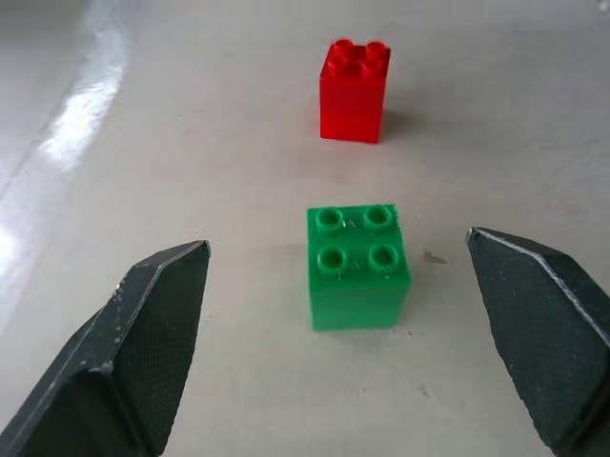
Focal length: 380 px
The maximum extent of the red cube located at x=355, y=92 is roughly 4.4 centimetres.
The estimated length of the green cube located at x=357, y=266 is 4.3 centimetres.
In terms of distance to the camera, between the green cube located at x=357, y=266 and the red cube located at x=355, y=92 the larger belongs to the red cube.
